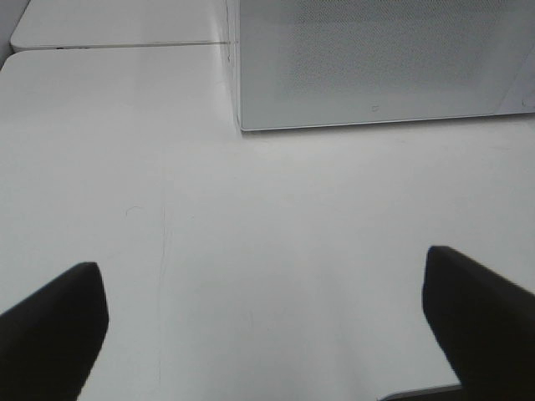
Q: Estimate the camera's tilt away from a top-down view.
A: 40 degrees
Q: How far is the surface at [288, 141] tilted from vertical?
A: 90 degrees
